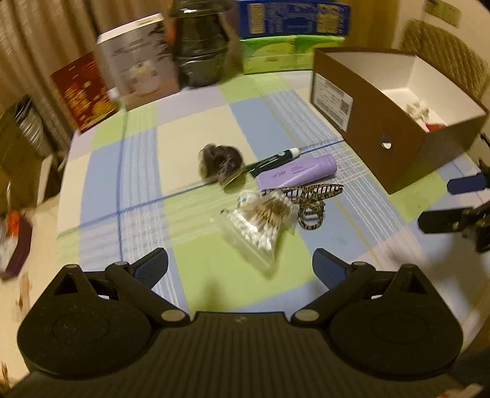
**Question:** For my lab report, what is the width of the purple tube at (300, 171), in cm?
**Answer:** 3.5 centimetres

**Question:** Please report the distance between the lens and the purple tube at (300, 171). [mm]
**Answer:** 293 millimetres

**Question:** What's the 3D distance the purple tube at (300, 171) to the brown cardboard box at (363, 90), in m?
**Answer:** 0.149 metres

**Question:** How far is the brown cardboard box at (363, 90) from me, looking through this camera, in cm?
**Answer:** 25.8 centimetres

